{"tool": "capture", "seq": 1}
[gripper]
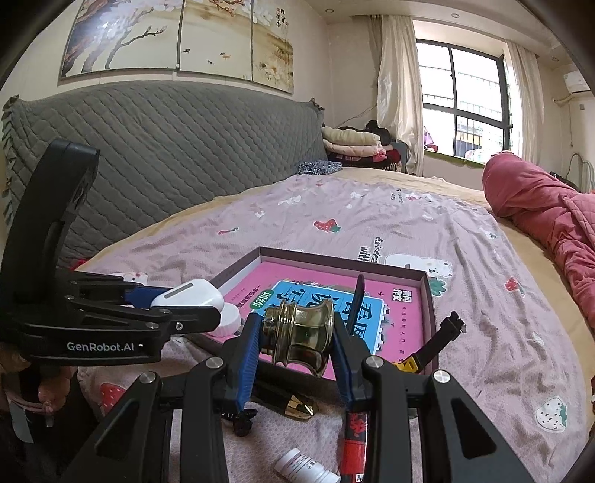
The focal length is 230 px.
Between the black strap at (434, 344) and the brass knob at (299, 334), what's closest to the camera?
The brass knob.
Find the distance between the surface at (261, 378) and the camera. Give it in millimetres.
209 mm.
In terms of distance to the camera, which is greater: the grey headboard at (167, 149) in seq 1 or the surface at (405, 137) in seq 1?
The surface at (405, 137) in seq 1.
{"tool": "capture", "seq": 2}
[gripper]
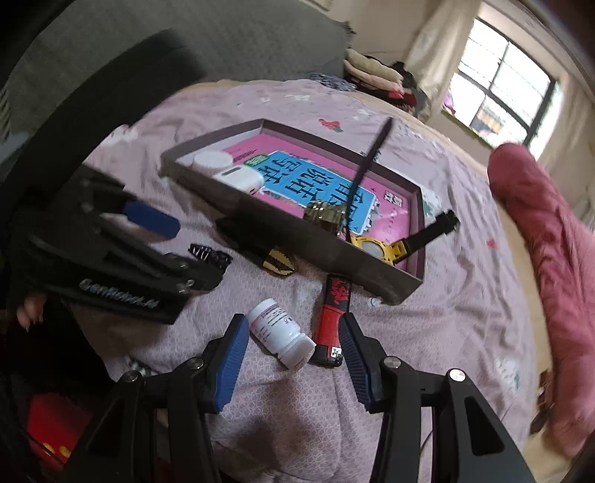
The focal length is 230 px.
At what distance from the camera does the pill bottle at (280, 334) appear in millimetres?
139 mm.
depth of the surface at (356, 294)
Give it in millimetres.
194 mm.
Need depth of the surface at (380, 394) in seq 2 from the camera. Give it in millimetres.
64 mm.
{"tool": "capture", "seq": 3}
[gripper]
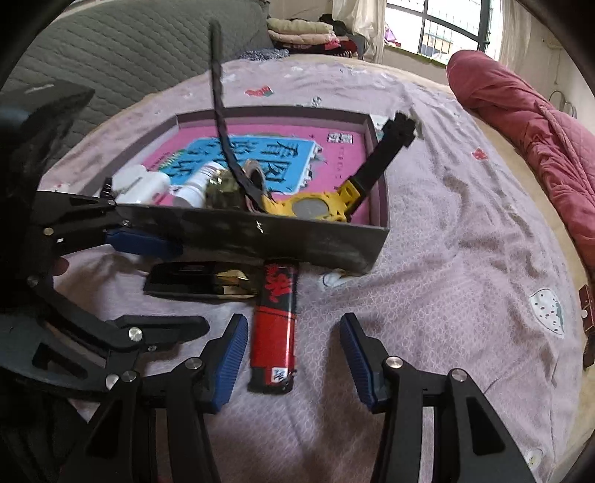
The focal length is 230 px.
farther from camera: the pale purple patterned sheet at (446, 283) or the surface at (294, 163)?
The surface at (294, 163).
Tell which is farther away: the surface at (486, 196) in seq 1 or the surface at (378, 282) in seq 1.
The surface at (486, 196) in seq 1.
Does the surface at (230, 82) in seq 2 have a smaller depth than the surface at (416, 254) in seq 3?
No.
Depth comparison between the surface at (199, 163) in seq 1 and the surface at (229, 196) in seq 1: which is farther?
The surface at (229, 196) in seq 1.
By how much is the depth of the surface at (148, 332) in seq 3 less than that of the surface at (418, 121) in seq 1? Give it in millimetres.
1869 mm.
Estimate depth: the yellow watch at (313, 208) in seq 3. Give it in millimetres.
142 mm.
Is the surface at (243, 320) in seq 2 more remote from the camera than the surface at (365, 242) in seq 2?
No.
